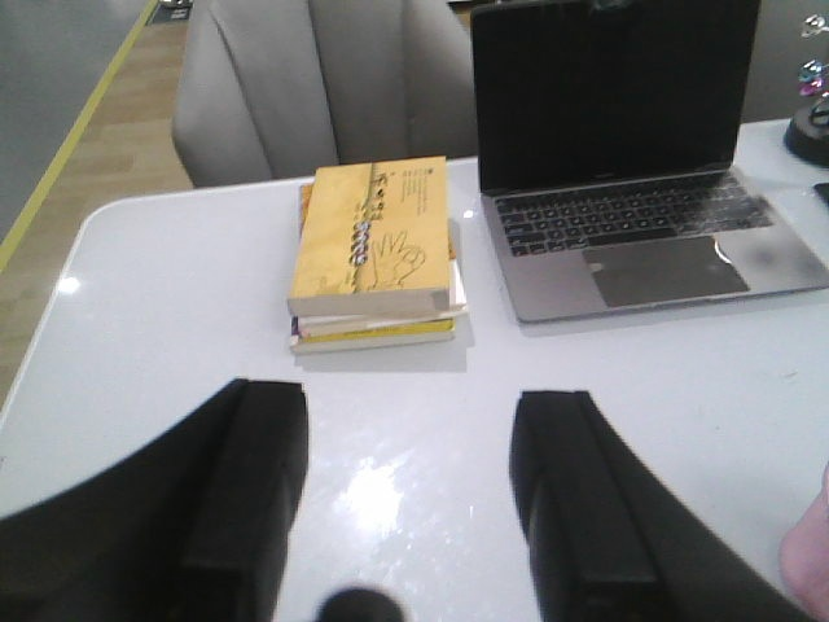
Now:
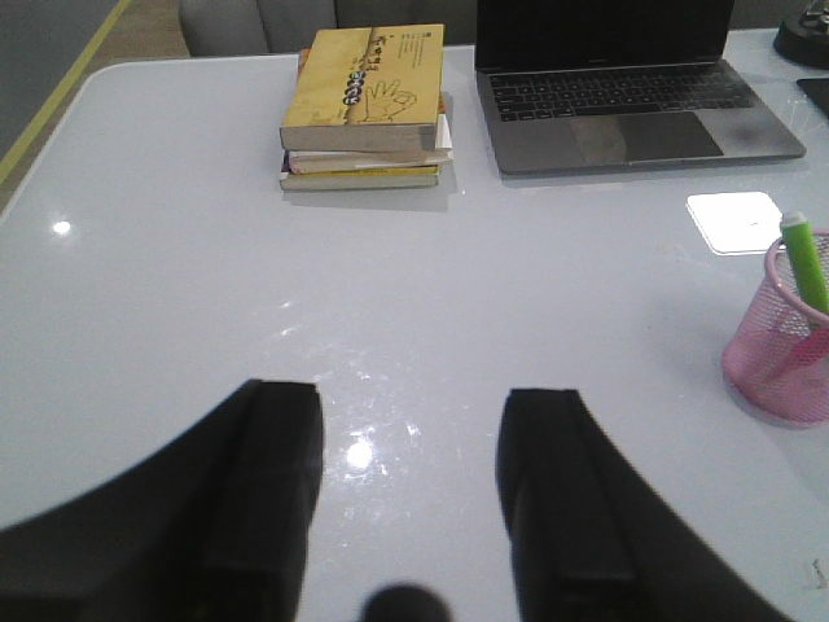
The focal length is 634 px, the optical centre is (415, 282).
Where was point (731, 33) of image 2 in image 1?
[742, 128]
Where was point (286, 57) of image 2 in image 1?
[289, 184]
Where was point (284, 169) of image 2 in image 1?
[293, 332]
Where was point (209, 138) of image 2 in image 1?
[213, 291]
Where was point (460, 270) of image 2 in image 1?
[486, 451]
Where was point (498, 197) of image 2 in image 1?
[517, 352]
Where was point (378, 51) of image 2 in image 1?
[381, 193]
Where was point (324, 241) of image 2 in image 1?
[340, 420]
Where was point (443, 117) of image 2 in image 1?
[454, 264]
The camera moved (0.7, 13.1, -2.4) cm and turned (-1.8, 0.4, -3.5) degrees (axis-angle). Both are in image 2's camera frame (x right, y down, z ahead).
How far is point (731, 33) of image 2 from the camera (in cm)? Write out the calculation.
In image 1: (742, 128)
Lens distortion: small
With the camera's turn undone = (742, 128) rotated by (1.8, -0.4, 3.5) degrees = (748, 128)
Shift in y = 128 - 33 = 95 px
Pixels from centre = 128 - 282 = -154 px
Depth = (focal length · move down - pixels from centre · move ahead) / shift = (634 · 13.1 - (-154) · (-2.4)) / 95 = (8305.4 - 369.6) / 95 = 7935.8 / 95 = 83.5 cm
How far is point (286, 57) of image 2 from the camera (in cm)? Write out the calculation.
In image 1: (289, 184)
Lens distortion: small
With the camera's turn undone = (289, 184) rotated by (1.8, -0.4, 3.5) degrees = (291, 156)
Shift in y = 156 - 57 = 99 px
Pixels from centre = 156 - 282 = -126 px
Depth = (focal length · move down - pixels from centre · move ahead) / shift = (634 · 13.1 - (-126) · (-2.4)) / 99 = (8305.4 - 302.4) / 99 = 8003 / 99 = 80.8 cm
